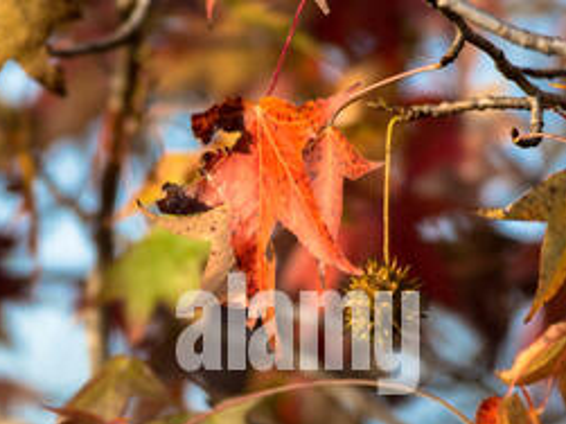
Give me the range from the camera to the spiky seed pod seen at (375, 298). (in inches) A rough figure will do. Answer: Around 26 in
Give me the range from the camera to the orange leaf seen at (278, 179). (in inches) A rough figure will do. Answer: Around 26 in
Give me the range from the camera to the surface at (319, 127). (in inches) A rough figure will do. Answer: Around 26 in
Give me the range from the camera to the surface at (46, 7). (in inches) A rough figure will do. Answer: Around 30 in
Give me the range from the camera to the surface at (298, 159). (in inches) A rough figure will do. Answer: Around 26 in
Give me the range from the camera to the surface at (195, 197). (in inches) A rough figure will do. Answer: Around 26 in
